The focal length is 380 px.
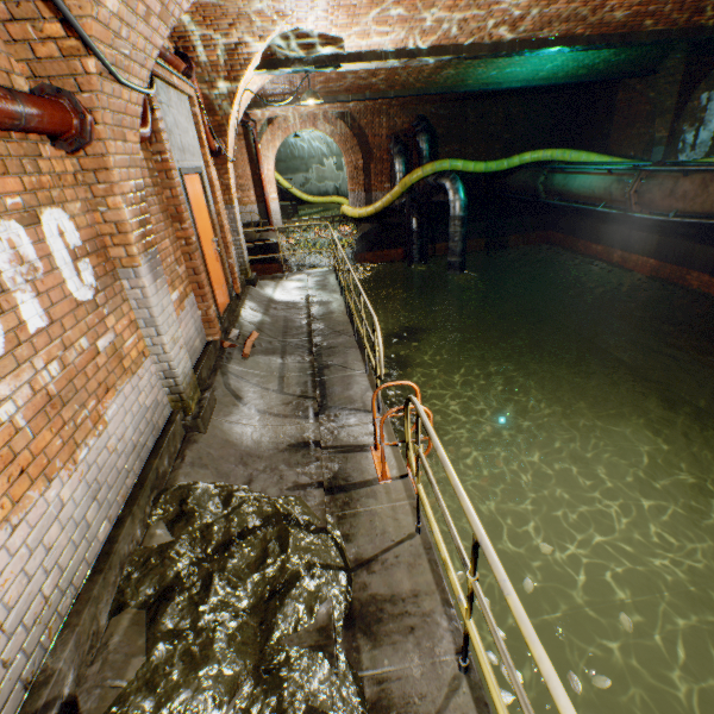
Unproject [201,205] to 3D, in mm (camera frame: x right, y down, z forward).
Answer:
(-2426, -2362, 5965)

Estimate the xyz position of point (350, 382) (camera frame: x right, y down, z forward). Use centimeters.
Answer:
(-10, 37, 547)

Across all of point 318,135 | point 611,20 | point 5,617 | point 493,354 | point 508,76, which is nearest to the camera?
point 5,617

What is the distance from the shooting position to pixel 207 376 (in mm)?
4940

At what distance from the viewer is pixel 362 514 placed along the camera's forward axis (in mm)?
3424

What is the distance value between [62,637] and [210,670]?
814mm

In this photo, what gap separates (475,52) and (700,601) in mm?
11149

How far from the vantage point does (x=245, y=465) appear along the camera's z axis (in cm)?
381

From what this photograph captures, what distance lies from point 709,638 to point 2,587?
10292 mm

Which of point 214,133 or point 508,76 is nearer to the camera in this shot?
point 214,133

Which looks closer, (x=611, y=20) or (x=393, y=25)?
(x=393, y=25)

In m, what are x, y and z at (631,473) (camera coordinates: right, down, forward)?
(7.33, 3.11, 10.18)

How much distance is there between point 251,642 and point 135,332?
8.57 feet

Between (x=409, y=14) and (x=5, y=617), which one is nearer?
(x=5, y=617)

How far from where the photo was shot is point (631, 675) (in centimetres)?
647

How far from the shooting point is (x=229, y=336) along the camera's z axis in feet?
20.2

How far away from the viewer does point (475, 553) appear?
71.2 inches

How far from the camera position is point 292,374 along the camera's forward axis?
557cm

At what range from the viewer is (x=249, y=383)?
203 inches

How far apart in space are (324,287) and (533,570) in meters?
8.03

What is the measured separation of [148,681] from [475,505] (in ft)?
29.1

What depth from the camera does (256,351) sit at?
6.05 m

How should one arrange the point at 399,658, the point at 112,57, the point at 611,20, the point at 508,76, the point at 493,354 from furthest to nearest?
1. the point at 493,354
2. the point at 508,76
3. the point at 611,20
4. the point at 112,57
5. the point at 399,658
